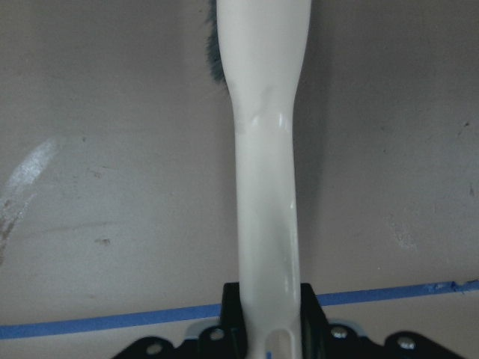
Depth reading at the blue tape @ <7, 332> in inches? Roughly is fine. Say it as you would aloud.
nine inches
